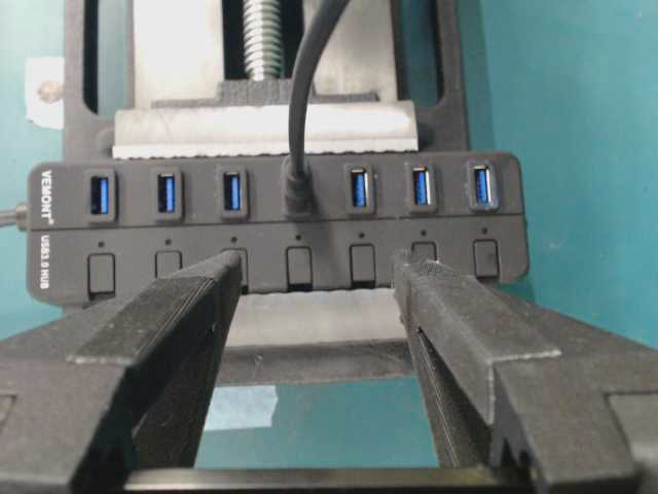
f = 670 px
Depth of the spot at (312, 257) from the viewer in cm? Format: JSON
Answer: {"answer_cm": 21.8}
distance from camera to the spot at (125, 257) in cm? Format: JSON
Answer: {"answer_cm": 21.3}
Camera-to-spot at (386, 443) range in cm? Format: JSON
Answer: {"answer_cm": 26.6}
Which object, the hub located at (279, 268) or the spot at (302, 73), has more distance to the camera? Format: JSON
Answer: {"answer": "hub located at (279, 268)"}
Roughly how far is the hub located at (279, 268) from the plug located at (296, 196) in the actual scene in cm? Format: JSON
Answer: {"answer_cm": 2.7}
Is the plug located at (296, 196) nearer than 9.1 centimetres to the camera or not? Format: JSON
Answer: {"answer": false}
